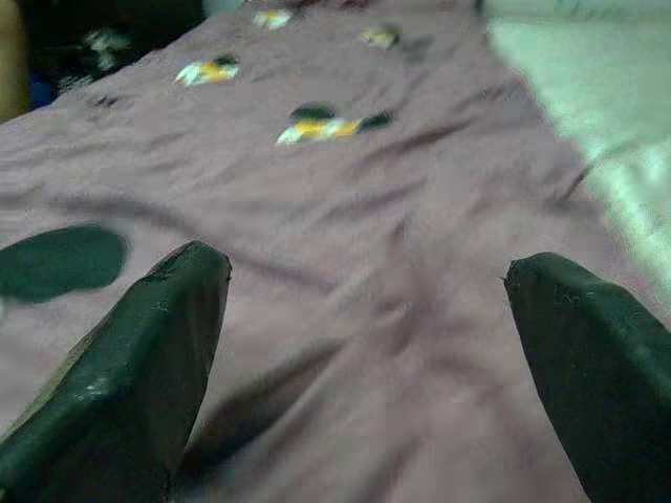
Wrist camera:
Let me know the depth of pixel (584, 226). 0.291 meters
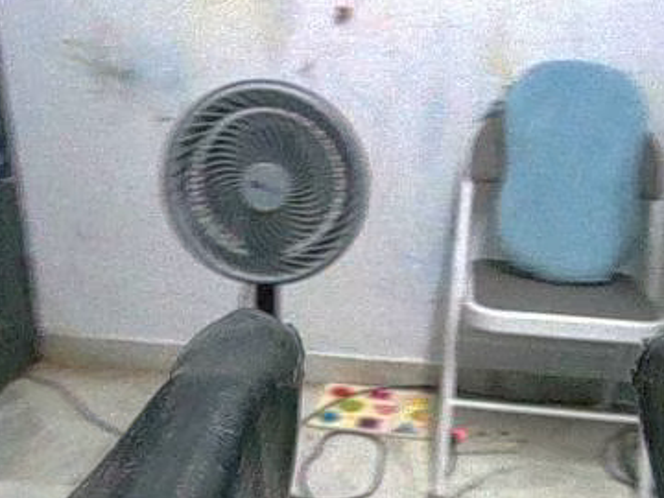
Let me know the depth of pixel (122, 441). 0.070 meters
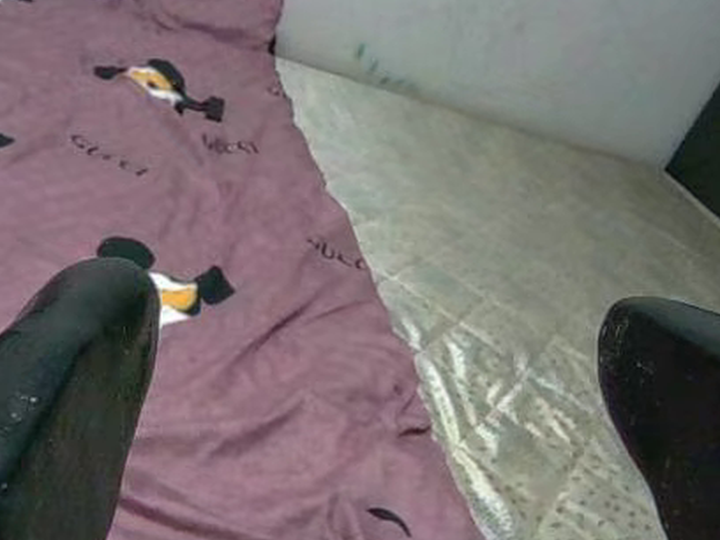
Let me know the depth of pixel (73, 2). 1.132 meters
